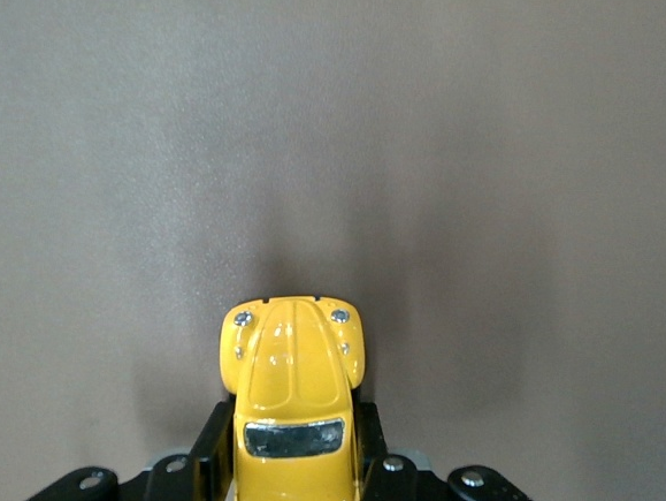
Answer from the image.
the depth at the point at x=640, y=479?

~17.3 cm

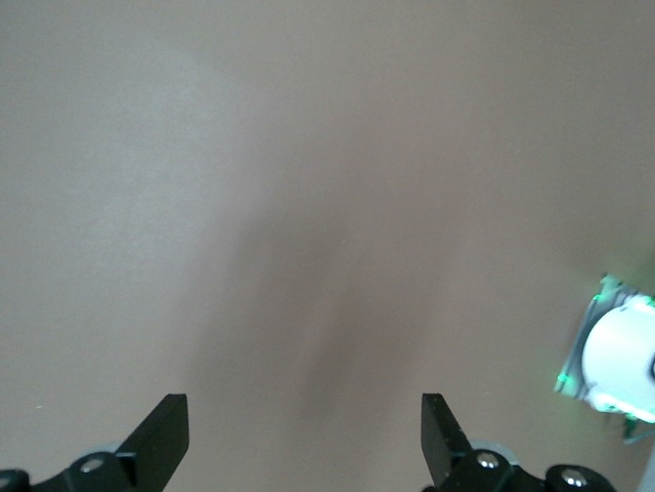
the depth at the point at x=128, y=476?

~11.0 cm

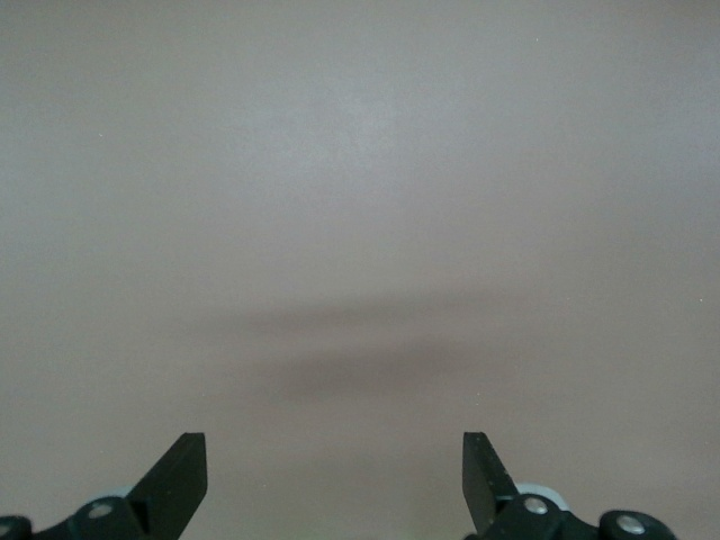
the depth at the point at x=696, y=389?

~63.4 cm

